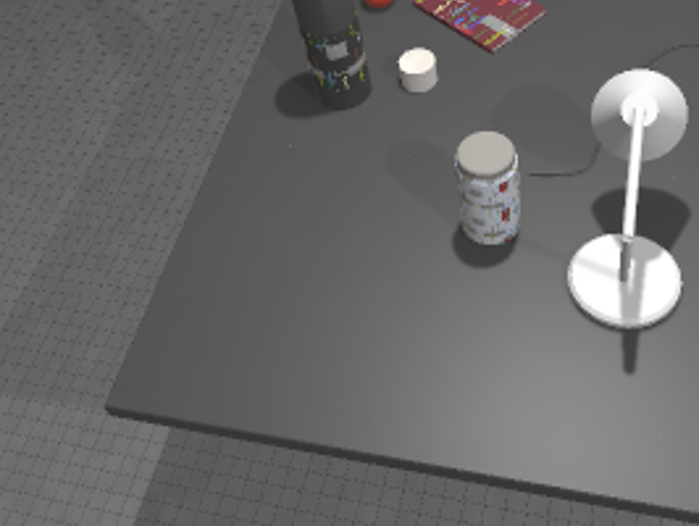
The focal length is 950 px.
How far into the scene is the spot at (x=316, y=1), counting from the camera? 1.28 meters
For the log: distance between the book near (x=479, y=9) and the bottle near (x=327, y=22)? 0.33 meters
Which is closer to where the photo was taken from, the spot at (x=471, y=35) or the jar near (x=487, y=188)? the jar near (x=487, y=188)
Checking: how far is the book near (x=479, y=9) from my camera right now? 1.52 meters
what's the real distance the jar near (x=487, y=188) to the spot at (x=469, y=140) 0.07 meters
What's the range from the camera to the spot at (x=613, y=269)? 1.19 meters
Give the depth of the spot at (x=440, y=1) relative to the camera. 1.55 meters
Checking: how far is the spot at (x=466, y=6) from my camera right now? 1.53 meters
